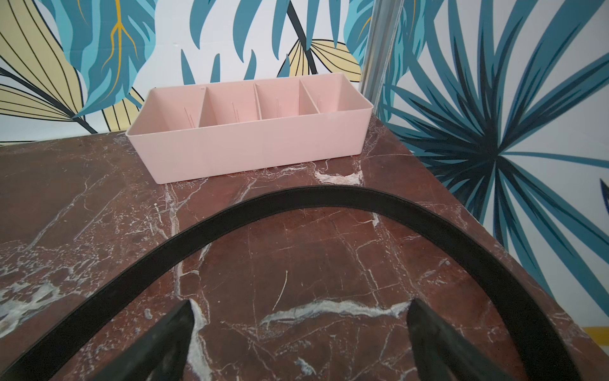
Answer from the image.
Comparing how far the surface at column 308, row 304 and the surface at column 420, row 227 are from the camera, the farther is the surface at column 420, row 227.
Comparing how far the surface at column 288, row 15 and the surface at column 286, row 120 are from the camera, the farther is the surface at column 288, row 15.
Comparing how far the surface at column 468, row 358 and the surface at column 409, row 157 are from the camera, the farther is the surface at column 409, row 157.
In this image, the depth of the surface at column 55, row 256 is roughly 21 cm.
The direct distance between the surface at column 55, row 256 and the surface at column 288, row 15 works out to 42 cm.
